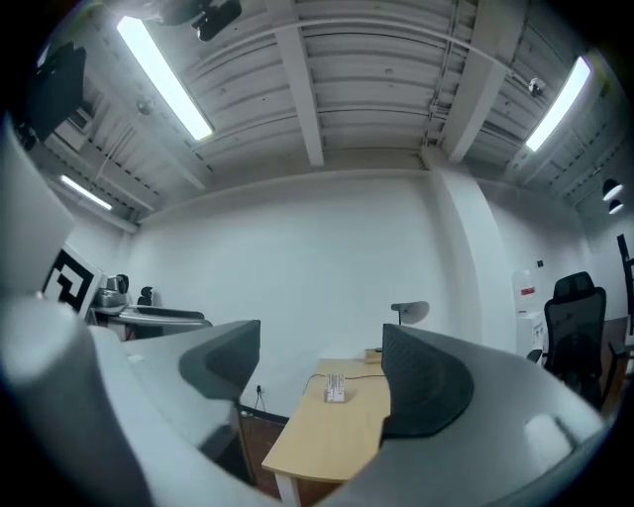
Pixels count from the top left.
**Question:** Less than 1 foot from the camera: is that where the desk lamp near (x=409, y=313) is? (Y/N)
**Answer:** N

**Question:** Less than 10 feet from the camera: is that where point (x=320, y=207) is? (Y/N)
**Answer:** Y

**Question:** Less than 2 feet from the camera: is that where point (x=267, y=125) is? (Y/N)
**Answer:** N

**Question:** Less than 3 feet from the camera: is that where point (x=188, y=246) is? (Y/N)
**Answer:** N

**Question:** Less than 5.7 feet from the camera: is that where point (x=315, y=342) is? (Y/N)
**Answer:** Y

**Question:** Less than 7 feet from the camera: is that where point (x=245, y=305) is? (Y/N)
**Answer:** Y

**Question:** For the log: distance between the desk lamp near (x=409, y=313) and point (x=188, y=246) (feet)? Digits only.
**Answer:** 8

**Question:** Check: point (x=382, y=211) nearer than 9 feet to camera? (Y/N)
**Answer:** Y

